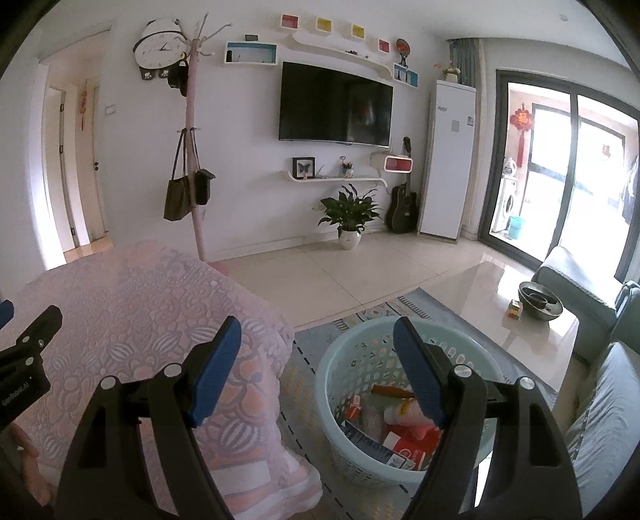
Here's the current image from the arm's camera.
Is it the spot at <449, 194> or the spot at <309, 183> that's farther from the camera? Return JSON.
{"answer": "spot at <449, 194>"}

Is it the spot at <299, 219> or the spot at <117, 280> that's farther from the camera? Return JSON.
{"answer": "spot at <299, 219>"}

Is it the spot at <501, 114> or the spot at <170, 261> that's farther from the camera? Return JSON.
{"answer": "spot at <501, 114>"}

